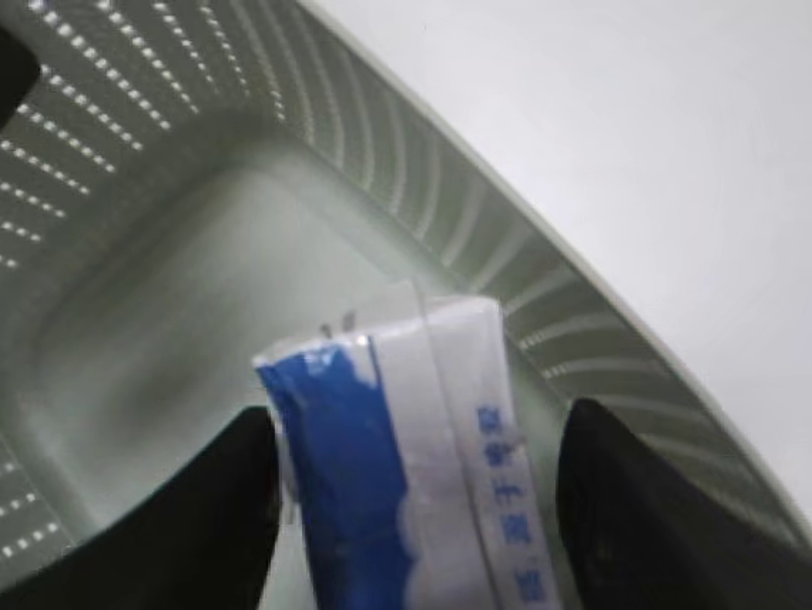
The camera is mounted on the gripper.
<question>do i go right to grab the milk @ (356, 471)?</question>
<answer>no</answer>
